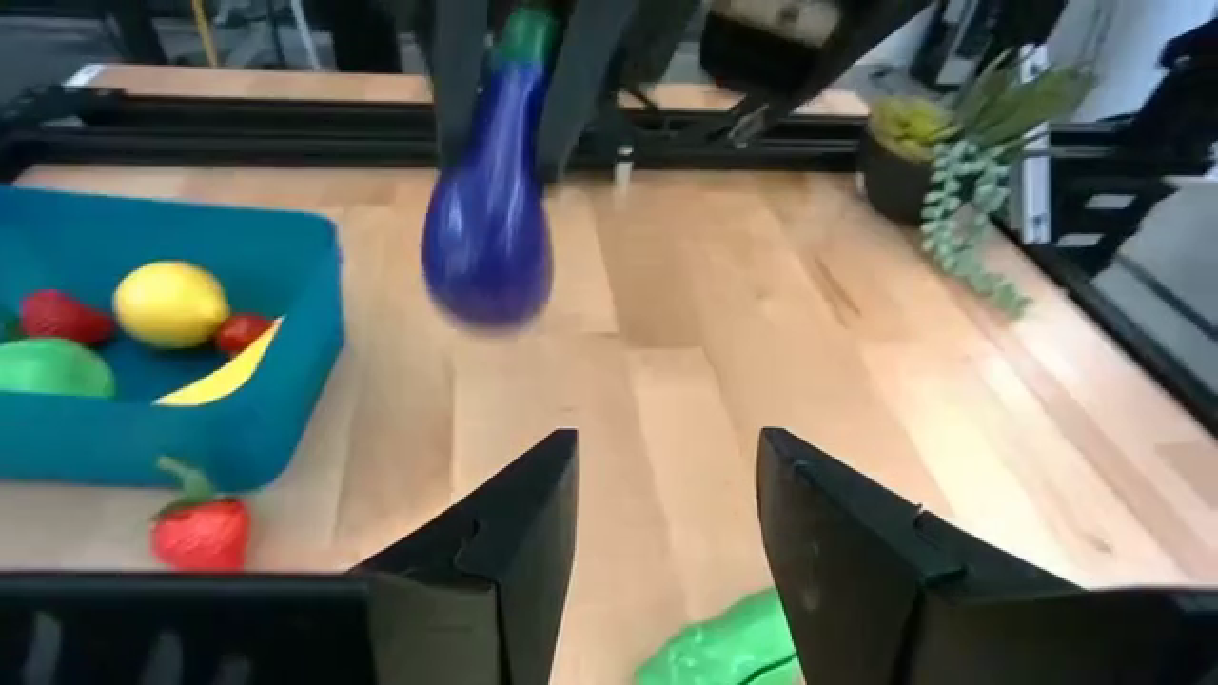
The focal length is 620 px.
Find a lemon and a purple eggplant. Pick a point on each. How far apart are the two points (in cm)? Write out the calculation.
Lemon: pixel (172, 303), depth ≈ 28.7 cm
Purple eggplant: pixel (488, 263), depth ≈ 12.5 cm
Offset across the image ≈ 18.2 cm
Depth offset = 28.7 - 12.5 = 16.2 cm
Total distance = sqrt(offset across the image^2 + depth offset^2) = sqrt(18.2^2 + 16.2^2) = 24.4 cm
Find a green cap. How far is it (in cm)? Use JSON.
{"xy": [526, 39], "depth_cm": 12.8}
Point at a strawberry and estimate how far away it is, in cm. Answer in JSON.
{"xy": [200, 529], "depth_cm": 22.0}
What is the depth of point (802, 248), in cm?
43.9
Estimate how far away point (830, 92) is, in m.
0.621
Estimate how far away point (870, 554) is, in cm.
6.7
